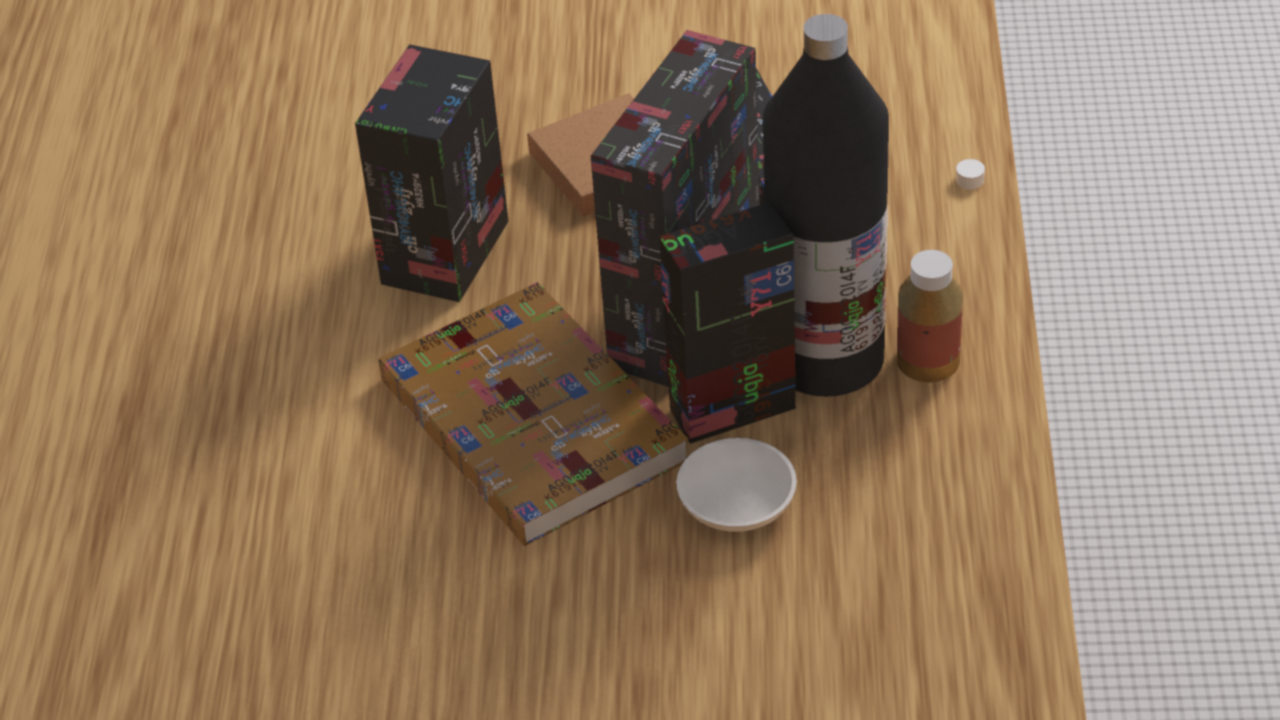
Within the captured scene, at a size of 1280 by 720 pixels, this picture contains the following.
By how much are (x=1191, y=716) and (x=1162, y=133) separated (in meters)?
0.996

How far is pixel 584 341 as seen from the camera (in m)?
2.017

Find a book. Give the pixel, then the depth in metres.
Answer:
(533, 412), 1.967 metres

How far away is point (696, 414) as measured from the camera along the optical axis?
1.948 meters

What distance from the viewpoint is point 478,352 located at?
2015 millimetres

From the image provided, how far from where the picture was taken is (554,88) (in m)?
2.272

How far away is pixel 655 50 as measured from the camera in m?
2.302

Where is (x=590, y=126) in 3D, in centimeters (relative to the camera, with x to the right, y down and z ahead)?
(-4.1, -19.2, 219.9)

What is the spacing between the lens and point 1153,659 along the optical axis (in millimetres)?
3002

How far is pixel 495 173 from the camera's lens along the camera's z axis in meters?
2.100

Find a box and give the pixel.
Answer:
[433, 171]

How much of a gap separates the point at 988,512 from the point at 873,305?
17.3cm

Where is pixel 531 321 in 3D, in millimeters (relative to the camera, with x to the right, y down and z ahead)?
(-82, -29, 2036)

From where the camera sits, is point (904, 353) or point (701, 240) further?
point (904, 353)

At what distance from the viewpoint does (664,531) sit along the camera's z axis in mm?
1908

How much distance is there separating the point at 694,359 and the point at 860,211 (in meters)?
0.159

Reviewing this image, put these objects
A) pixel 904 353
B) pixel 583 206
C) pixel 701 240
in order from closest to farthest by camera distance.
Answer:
pixel 701 240 → pixel 904 353 → pixel 583 206

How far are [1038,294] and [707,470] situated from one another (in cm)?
157.4

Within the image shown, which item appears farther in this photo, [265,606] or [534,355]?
[534,355]
